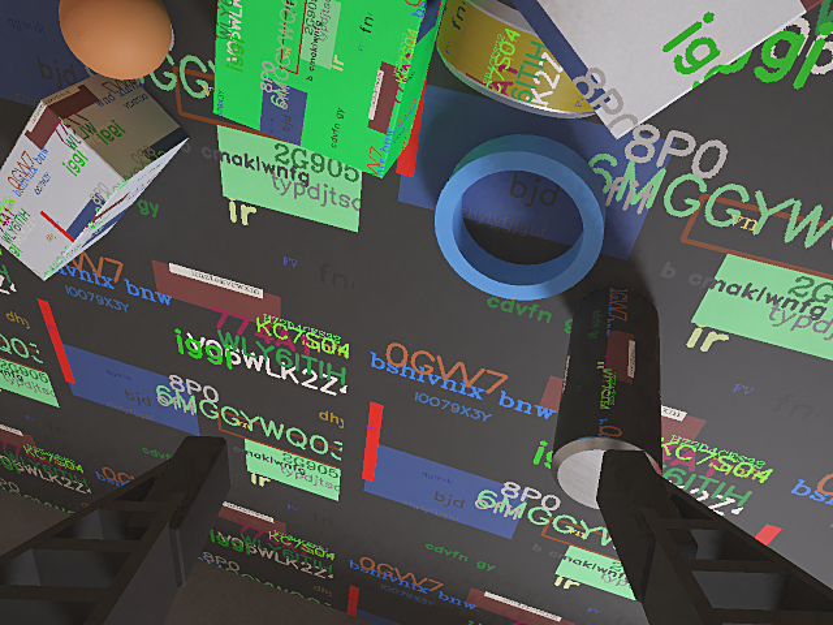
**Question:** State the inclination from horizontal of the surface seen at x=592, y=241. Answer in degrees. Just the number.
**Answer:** 0

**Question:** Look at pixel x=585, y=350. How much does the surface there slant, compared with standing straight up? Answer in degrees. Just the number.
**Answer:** 0

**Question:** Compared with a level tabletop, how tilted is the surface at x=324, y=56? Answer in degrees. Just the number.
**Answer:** 0

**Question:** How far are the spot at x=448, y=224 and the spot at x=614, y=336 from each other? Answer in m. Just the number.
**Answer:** 0.115

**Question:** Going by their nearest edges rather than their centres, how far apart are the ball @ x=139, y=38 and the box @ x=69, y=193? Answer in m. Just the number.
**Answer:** 0.015

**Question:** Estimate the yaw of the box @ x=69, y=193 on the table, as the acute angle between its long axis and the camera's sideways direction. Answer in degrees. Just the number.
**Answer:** 43

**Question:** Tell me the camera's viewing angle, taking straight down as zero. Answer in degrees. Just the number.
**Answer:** 41

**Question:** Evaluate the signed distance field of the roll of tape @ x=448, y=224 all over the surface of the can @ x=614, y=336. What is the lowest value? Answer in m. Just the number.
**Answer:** 0.020

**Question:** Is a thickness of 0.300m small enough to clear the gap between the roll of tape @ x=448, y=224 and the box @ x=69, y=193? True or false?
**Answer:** false

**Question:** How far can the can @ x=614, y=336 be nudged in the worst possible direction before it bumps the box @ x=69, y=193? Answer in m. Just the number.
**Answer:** 0.278

